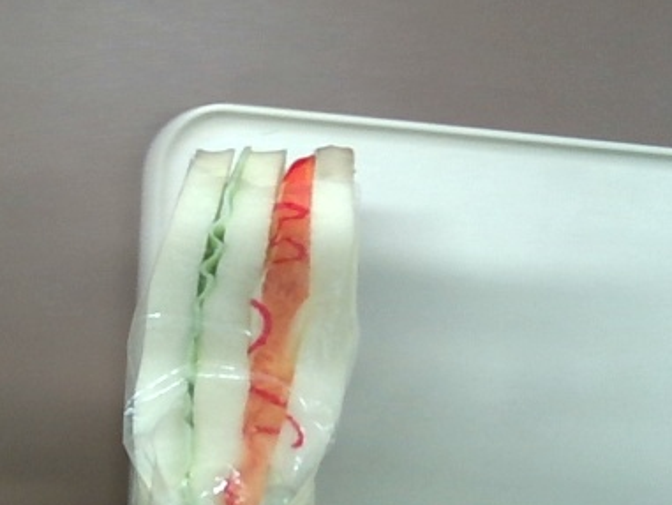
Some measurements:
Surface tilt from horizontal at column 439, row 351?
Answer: Around 1 deg
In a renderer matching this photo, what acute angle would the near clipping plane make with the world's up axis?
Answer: Around 81 deg
